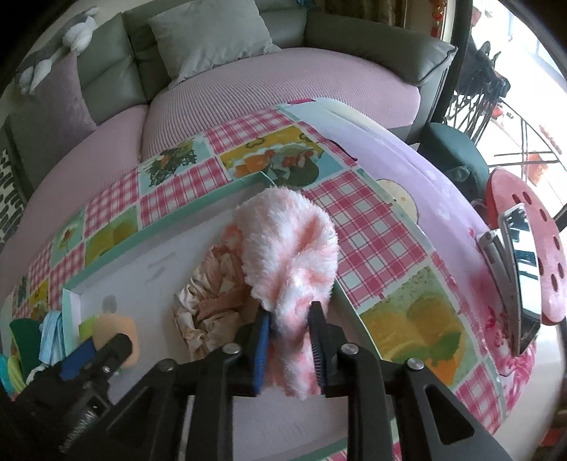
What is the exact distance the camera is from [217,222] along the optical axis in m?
0.207

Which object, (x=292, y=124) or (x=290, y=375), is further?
(x=292, y=124)

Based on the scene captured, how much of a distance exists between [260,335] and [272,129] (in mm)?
280

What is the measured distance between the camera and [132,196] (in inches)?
9.81

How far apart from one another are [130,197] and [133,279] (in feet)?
0.457

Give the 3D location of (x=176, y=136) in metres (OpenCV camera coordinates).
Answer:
(-0.208, -0.214, 0.331)

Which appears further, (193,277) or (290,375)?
(193,277)

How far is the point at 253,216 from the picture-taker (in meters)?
0.151

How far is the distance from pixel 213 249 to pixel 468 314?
235 mm

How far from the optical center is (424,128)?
0.627 meters

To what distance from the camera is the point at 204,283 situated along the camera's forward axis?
0.502 ft

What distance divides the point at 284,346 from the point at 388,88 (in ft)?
2.163

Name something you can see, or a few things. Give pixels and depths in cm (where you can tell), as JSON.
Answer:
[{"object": "red stool", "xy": [545, 255]}, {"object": "crumpled beige scrunchie", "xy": [209, 294], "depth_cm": 15.3}, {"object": "fluffy pink-and-white cloth", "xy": [287, 248], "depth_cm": 13.1}, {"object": "stand", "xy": [521, 269]}]

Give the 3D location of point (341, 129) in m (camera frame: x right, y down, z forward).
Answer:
(0.075, -0.169, 0.265)

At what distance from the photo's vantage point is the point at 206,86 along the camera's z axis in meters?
0.416

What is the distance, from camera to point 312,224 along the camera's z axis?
141 mm

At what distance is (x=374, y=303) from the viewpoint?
0.160 m

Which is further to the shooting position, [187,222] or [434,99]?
[434,99]
